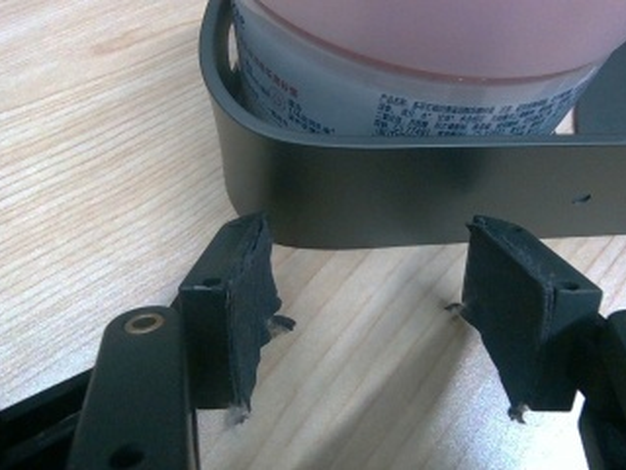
Prompt: Find the distance between the spot at pixel (79, 347) and the camera.
Response: 100 mm.

Prompt: Find the distance between the spot at pixel (204, 36) and the camera.
Response: 95 mm.

Prompt: Find the distance between the spot at pixel (28, 94) and the camera.
Response: 140 mm.

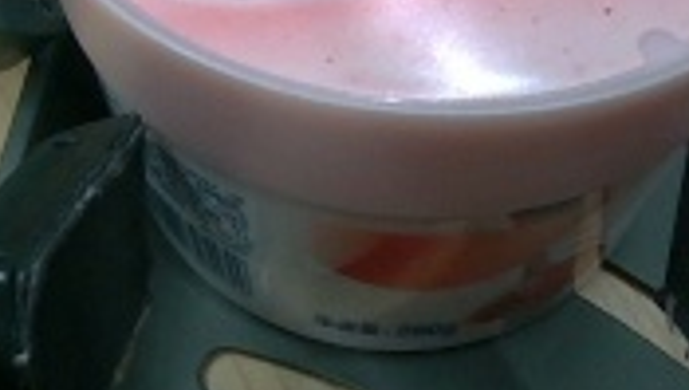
Prompt: Find the distance between the spot at pixel (328, 104) and the camera.
Response: 80 mm.

Prompt: Find the distance between the spot at pixel (88, 250) and the camera.
Response: 76 mm.

Prompt: Find the distance between the spot at pixel (509, 238) and the camera.
Response: 105 mm.

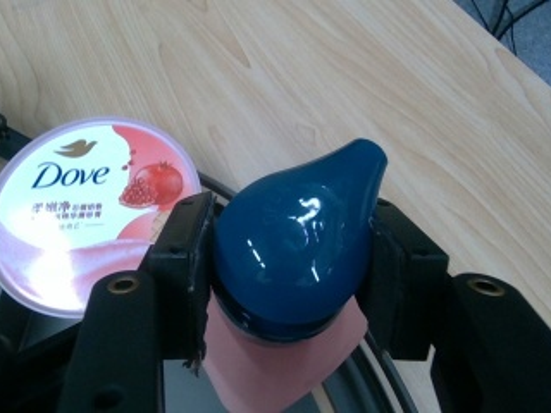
Prompt: Find the distance between the spot at pixel (121, 81) and the camera.
Response: 277 mm.

Prompt: Find the distance between the spot at pixel (472, 217) and the camera.
Response: 259 mm.

Prompt: Find the distance between the spot at pixel (162, 209) and the camera.
Response: 163 mm.

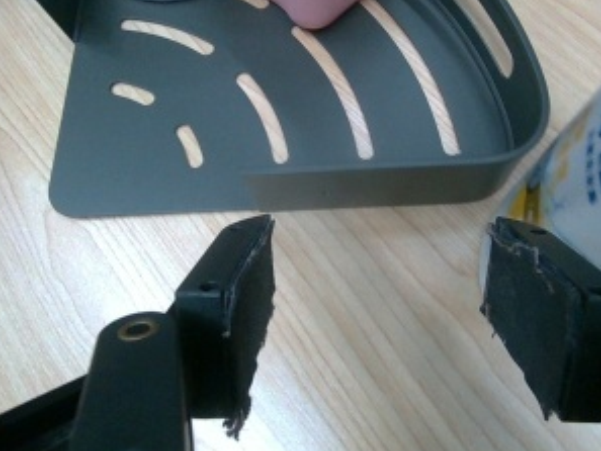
Prompt: Find the distance between the spot at pixel (7, 67) and the camera.
Response: 249 mm.

Prompt: Find the distance between the spot at pixel (318, 278) and the camera.
Response: 193 mm.

Prompt: Find the distance between the spot at pixel (413, 87) and the camera.
Response: 215 mm.

